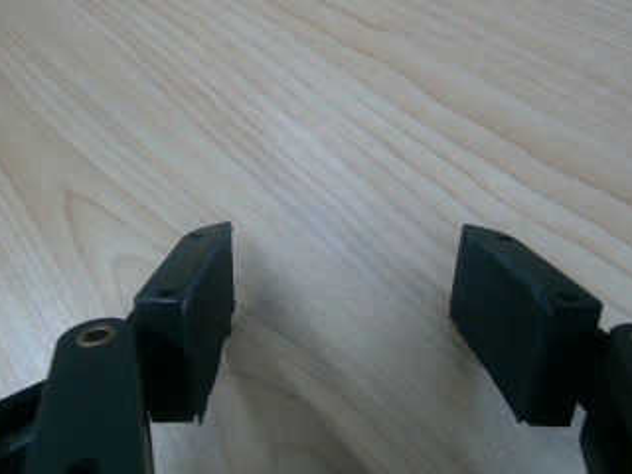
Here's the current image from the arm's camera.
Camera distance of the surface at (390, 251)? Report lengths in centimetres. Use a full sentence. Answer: The distance from the camera to the surface at (390, 251) is 12 cm.
